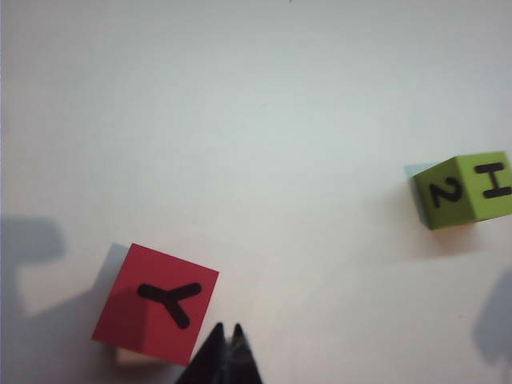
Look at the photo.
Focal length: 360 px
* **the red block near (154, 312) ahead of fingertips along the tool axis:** 7.0 cm
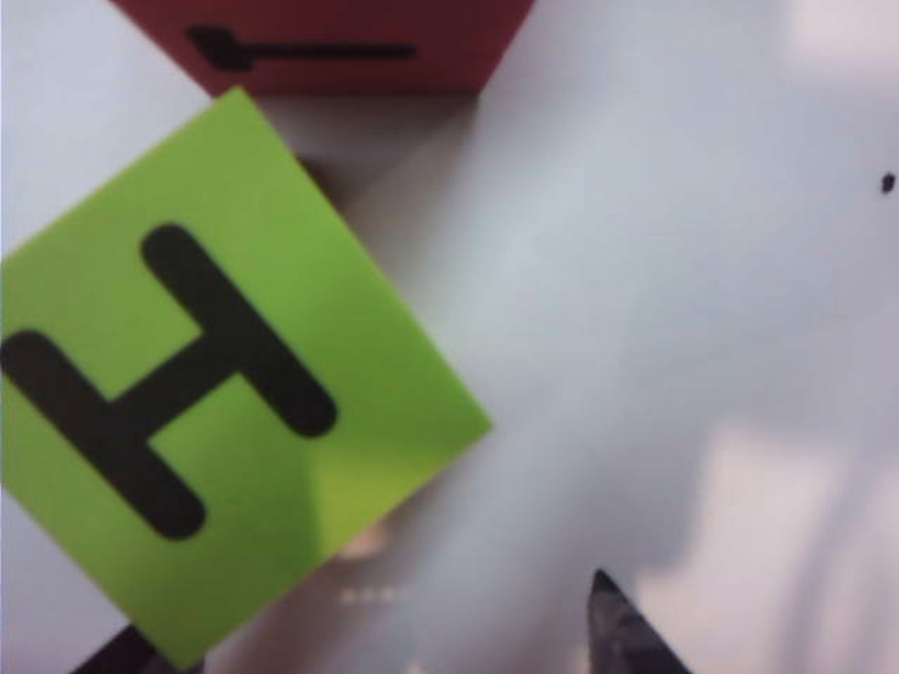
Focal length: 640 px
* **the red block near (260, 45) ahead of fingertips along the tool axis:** 3.2 cm
